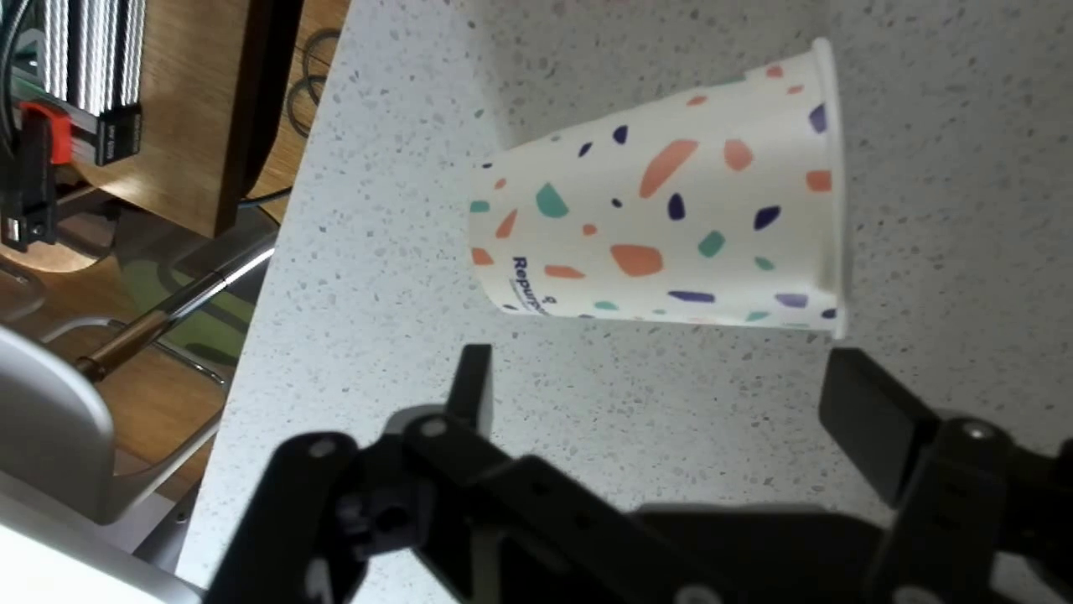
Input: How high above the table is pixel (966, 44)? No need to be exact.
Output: 0 millimeters
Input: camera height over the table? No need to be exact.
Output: 239 millimeters
